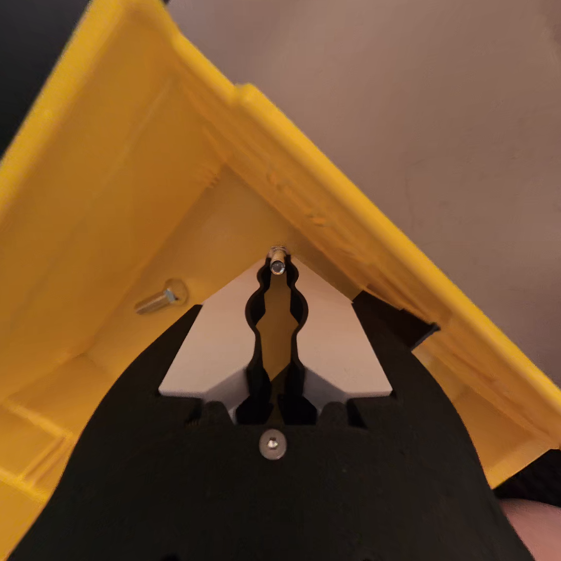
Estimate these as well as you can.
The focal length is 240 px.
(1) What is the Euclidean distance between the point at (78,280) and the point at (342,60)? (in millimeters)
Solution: 194 mm
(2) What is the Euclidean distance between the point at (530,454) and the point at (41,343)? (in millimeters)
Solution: 306 mm
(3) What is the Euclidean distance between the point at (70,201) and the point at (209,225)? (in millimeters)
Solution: 87 mm
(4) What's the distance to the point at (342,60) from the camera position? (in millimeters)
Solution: 143 mm
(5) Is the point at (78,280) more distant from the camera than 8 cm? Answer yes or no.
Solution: yes
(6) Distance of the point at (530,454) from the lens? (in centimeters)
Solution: 15.4 cm
